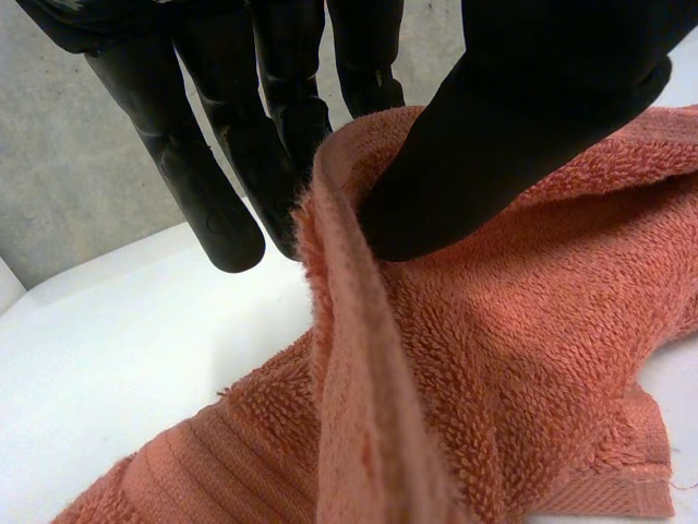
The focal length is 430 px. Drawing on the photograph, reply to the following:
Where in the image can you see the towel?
(514, 359)

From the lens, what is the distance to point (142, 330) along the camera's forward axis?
0.338m

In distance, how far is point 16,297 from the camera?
54.6cm

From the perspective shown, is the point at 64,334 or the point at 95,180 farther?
the point at 95,180

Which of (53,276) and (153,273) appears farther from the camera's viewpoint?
(53,276)

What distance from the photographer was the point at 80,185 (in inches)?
22.03

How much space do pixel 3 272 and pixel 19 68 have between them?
0.823 feet

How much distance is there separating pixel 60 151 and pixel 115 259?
0.152 metres

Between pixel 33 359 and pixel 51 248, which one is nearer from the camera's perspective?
pixel 33 359

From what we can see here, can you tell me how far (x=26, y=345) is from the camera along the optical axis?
0.387 metres

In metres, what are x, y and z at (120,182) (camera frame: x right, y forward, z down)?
(-0.308, 0.571, -0.111)

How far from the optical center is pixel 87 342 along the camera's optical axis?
1.148 feet

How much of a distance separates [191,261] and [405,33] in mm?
435

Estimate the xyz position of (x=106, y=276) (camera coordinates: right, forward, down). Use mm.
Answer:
(-286, 500, 13)

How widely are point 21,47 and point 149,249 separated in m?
0.271

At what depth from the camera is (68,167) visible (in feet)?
1.801

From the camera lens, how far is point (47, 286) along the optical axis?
1.802 ft

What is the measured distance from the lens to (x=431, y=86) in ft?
2.095
